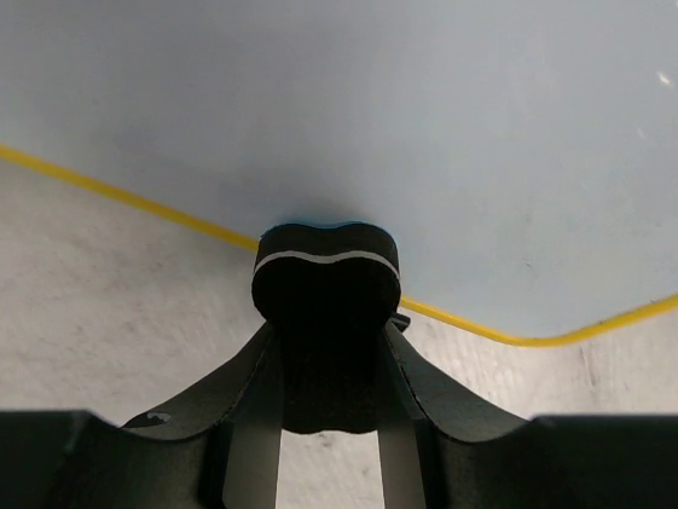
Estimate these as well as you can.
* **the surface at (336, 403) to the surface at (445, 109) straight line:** 10.5 cm
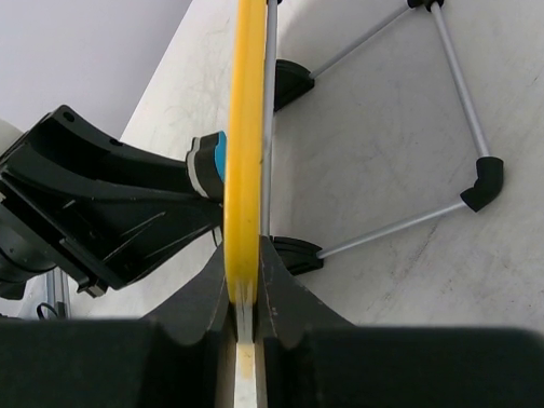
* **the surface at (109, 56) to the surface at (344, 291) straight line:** 62.5 cm
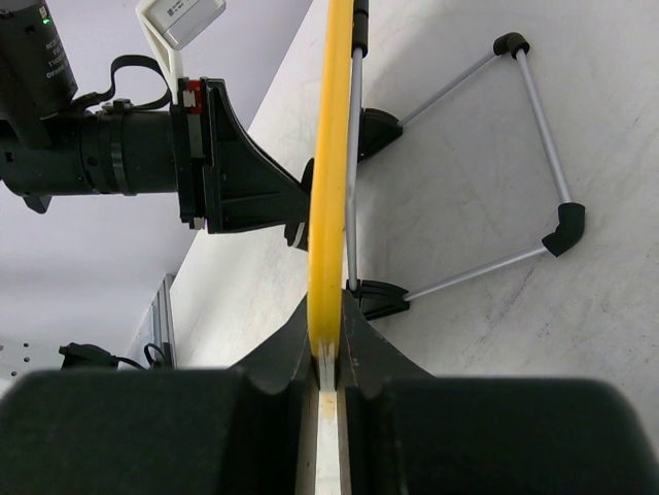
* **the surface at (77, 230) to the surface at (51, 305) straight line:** 16.4 cm
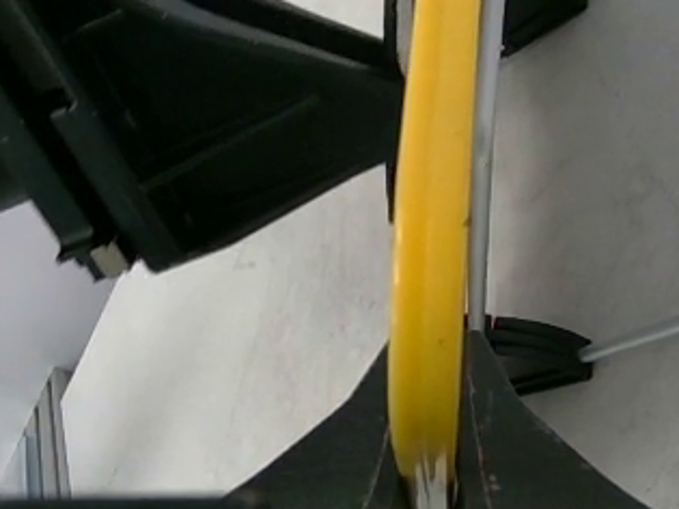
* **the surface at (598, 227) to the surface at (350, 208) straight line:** 18.0 cm
